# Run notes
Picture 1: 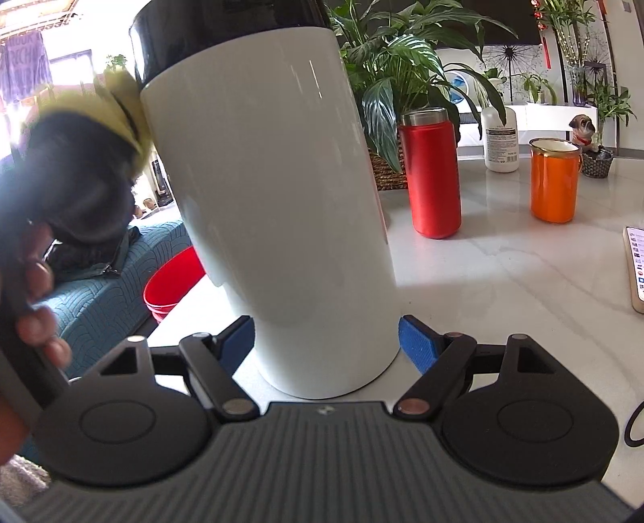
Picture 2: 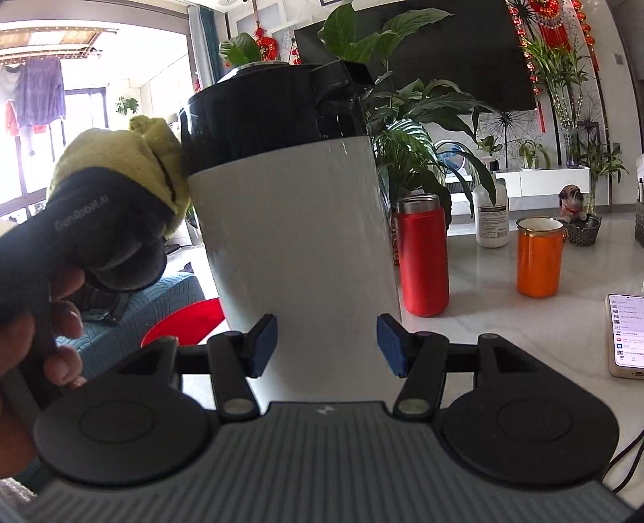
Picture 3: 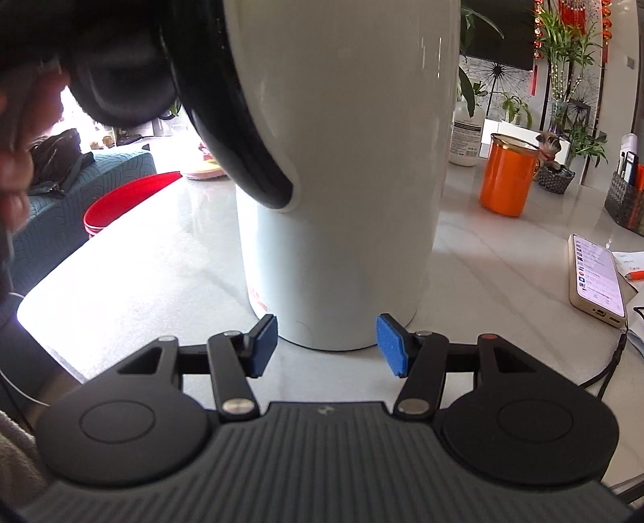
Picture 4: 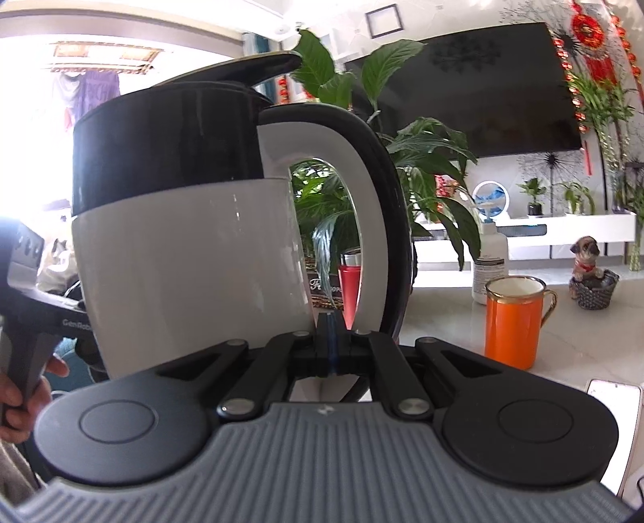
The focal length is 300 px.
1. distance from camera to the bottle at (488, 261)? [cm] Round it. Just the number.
49
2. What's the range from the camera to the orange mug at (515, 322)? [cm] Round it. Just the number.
30
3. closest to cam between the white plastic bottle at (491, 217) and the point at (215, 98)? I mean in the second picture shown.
point at (215, 98)
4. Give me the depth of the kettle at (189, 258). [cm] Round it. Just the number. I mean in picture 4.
9
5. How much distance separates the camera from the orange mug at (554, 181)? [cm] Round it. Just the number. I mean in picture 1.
30
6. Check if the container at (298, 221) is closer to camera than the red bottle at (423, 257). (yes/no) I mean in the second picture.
yes
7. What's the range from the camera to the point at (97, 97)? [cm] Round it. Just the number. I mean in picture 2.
271
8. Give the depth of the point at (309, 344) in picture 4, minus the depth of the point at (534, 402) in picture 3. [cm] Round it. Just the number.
5
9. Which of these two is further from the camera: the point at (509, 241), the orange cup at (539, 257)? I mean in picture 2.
point at (509, 241)
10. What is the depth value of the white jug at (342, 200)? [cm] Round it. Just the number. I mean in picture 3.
13
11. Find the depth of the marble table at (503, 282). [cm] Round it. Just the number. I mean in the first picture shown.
27
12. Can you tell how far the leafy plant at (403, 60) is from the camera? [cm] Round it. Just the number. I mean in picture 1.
37
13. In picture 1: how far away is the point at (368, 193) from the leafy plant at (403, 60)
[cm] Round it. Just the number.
34
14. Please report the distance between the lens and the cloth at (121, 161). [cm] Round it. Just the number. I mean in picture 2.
11
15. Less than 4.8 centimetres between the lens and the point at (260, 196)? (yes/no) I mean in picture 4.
no
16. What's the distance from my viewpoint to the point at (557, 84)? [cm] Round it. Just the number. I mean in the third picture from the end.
143
